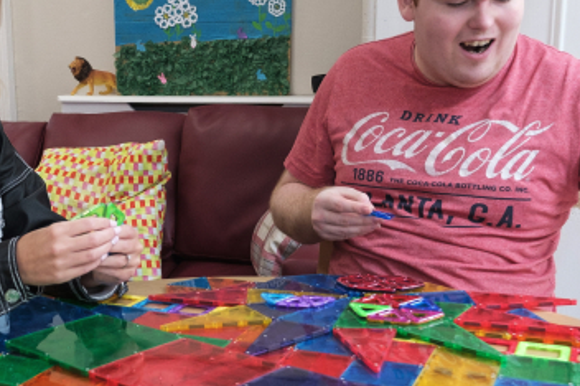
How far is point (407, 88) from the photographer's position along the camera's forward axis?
1.65 meters

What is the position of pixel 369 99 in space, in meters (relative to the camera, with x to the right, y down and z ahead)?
(0.16, -0.18, 1.67)

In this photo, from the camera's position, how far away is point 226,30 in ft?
10.0

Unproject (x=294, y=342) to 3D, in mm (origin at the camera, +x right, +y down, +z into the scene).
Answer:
(4, 190, 1038)

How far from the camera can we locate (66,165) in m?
2.56

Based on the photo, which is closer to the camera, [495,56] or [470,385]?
[470,385]

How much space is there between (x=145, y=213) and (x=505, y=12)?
53.4 inches

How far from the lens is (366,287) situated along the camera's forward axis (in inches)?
51.9

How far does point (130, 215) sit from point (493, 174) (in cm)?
128

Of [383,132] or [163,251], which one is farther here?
[163,251]

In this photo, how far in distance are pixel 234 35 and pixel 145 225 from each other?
0.91 metres

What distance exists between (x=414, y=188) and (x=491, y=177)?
14cm

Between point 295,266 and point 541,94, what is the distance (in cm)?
97

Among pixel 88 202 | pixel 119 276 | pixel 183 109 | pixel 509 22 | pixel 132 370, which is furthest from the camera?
pixel 183 109

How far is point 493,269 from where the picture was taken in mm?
1544

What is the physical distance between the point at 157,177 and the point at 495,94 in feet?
4.29

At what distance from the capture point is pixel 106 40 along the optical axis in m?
3.26

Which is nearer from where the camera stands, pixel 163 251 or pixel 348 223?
pixel 348 223

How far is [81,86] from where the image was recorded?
3189mm

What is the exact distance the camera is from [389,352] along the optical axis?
1009mm

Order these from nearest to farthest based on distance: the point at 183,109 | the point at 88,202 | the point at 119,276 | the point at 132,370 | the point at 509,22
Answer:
1. the point at 132,370
2. the point at 119,276
3. the point at 509,22
4. the point at 88,202
5. the point at 183,109

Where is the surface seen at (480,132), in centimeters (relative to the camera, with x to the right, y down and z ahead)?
(35, -11, 157)

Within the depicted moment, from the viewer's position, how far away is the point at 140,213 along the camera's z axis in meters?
2.50
